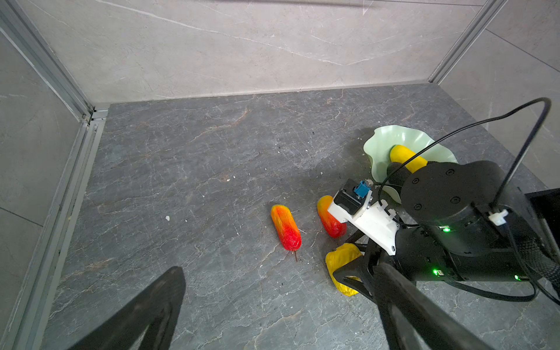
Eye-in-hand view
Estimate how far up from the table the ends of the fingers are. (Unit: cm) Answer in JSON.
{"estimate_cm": 26.7}
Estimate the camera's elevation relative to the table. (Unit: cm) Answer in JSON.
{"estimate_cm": 37.2}
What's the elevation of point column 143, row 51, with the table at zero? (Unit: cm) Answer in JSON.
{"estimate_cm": 11.5}
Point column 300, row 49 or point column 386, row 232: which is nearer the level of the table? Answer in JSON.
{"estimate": "point column 300, row 49"}
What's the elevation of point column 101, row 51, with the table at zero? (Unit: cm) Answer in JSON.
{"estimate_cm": 11.6}
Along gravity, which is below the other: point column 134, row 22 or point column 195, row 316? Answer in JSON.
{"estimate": "point column 195, row 316"}
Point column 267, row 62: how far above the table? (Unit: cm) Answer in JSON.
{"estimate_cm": 8.2}
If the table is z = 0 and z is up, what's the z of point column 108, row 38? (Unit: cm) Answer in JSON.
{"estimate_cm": 14.1}
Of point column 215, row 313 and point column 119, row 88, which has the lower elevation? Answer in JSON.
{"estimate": "point column 215, row 313"}
